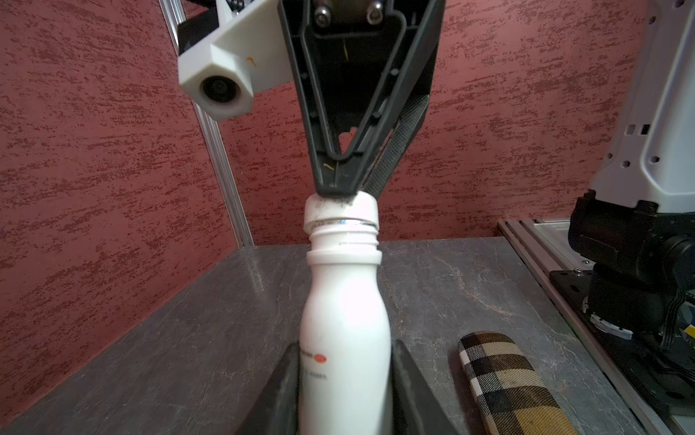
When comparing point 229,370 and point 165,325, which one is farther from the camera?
point 165,325

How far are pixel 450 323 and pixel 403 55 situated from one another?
345 mm

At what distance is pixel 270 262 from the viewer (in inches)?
24.10

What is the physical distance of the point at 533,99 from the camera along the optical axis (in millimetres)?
496

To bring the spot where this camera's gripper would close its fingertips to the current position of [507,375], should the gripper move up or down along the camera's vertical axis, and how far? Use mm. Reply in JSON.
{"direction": "down", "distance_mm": 89}

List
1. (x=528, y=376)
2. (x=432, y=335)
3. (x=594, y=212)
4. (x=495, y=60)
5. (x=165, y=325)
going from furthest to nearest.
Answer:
1. (x=495, y=60)
2. (x=165, y=325)
3. (x=432, y=335)
4. (x=594, y=212)
5. (x=528, y=376)

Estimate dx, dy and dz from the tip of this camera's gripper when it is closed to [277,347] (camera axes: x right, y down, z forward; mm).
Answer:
(-98, 130, 265)

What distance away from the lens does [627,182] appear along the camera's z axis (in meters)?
0.230

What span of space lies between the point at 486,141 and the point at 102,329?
0.835 m

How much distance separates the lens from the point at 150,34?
55.6cm

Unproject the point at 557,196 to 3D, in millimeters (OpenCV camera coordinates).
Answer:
(473, -41, 544)

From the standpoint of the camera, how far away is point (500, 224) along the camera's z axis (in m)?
0.580

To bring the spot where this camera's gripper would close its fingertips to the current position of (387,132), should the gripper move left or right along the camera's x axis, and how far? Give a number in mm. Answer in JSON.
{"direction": "right", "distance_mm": 17}

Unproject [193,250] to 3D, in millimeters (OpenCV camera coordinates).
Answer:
(-388, 83, 628)

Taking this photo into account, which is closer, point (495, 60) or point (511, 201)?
point (495, 60)

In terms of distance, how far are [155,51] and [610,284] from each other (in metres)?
0.892

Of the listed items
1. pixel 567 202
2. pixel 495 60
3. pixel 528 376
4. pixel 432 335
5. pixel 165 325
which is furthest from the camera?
pixel 567 202

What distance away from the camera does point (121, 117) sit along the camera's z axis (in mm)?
490

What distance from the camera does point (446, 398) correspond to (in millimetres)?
258

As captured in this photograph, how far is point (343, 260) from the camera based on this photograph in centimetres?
8.5

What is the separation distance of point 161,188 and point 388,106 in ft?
2.101

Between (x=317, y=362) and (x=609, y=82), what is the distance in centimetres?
69.3

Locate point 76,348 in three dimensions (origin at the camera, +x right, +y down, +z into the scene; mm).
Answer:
(-450, 208, 409)

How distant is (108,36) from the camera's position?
0.477 meters

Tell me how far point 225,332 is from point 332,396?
41.0 cm

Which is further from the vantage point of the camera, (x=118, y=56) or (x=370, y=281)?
(x=118, y=56)

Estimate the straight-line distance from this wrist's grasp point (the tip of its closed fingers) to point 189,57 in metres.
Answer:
0.162
